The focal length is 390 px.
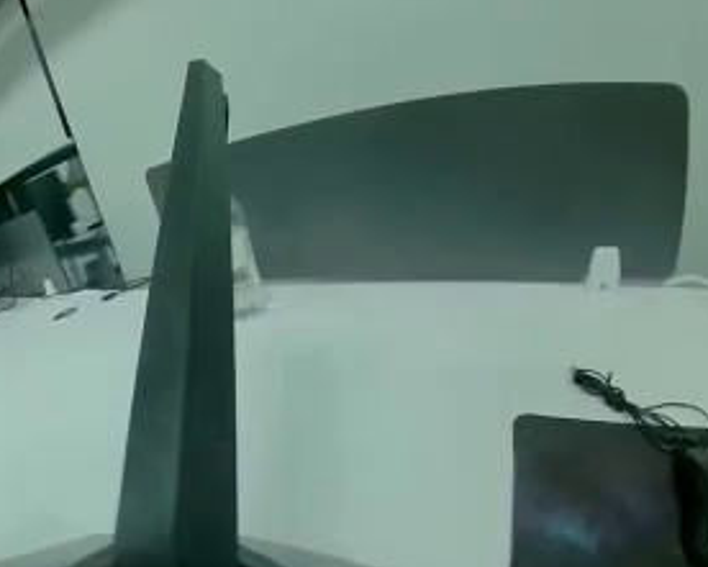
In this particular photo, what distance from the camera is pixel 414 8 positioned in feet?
2.235

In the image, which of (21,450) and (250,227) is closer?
(21,450)

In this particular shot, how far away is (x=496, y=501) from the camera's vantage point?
0.270m

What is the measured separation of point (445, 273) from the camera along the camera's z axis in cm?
59.9

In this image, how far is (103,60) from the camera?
829mm

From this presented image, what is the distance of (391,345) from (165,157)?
790 mm

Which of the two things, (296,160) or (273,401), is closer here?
(273,401)

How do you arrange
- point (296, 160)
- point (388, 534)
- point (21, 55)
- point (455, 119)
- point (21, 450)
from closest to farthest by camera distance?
point (388, 534), point (21, 450), point (455, 119), point (296, 160), point (21, 55)

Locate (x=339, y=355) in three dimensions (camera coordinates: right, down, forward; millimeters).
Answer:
(-14, 83, 463)

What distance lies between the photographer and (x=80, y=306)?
75.8cm

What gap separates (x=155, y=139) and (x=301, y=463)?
36.03 inches

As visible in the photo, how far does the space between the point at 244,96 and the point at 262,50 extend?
10.6 cm

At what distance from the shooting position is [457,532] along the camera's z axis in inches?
9.83

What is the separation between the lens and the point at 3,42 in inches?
33.21

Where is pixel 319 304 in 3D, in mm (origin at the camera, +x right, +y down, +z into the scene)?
(-50, 30, 592)

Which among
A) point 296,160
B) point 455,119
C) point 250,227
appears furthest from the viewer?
point 250,227

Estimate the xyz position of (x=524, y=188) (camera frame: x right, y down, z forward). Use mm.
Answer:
(218, -119, 519)

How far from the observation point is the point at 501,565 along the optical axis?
22.4 centimetres

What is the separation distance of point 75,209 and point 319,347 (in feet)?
3.606

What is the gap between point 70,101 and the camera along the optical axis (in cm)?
89.8

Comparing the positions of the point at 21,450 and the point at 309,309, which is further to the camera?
the point at 309,309

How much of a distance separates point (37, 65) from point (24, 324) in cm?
83.0

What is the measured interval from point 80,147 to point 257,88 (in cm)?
61.8
